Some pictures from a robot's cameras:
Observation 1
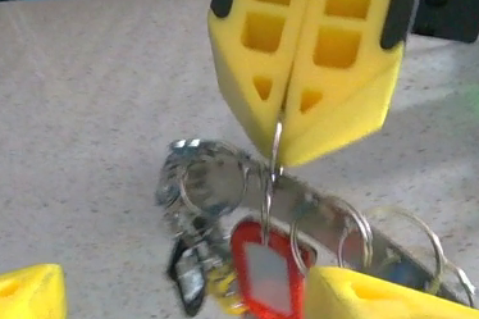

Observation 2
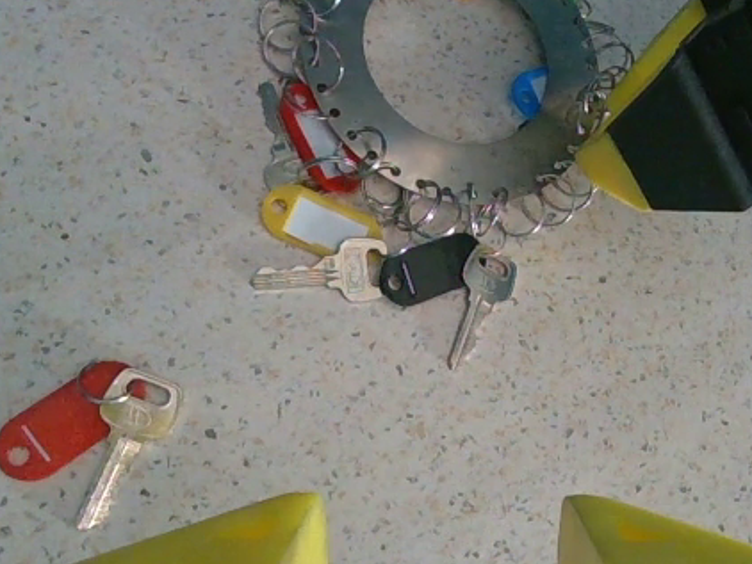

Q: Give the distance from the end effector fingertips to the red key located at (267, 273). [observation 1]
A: approximately 0.047 metres
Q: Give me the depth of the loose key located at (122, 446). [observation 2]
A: approximately 0.231 metres
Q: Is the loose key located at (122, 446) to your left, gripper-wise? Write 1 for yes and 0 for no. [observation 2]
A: 1
